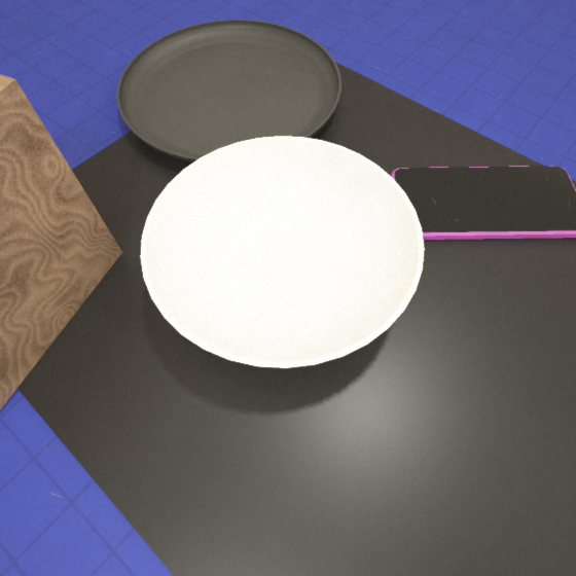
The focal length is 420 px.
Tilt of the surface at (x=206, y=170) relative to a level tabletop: 72°
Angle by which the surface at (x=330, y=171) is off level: 61°
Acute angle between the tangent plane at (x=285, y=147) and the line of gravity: 18°
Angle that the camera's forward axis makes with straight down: 29°
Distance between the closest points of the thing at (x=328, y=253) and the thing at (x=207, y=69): 3.2 centimeters
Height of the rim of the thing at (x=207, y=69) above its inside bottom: 1.4 centimeters
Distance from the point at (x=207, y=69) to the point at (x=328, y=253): 26.3 centimeters
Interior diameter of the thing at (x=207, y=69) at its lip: 21.4 centimeters
